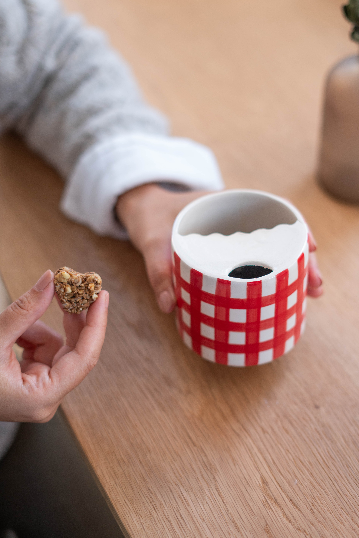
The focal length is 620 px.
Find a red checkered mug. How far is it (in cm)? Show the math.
Position in the image: (234, 299)
Edge pixels: (236, 189), (243, 365)
Size in pixels = sqrt((243 - 236)^2 + (365 - 189)^2) = 176 px
Real size ≈ 10.5 cm
Depth = focal length * real size / size in pixels = 620 * 10.5 / 176 = 37.0 cm
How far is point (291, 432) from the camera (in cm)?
38.0
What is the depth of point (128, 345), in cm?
43.5
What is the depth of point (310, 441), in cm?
37.6
